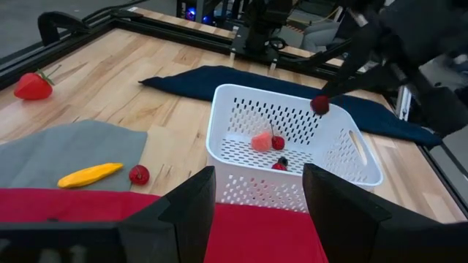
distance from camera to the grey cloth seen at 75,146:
29.2 cm
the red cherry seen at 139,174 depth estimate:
27.8 cm
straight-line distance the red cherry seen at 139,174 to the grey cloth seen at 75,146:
9.3 cm
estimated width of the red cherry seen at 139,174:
2.2 cm
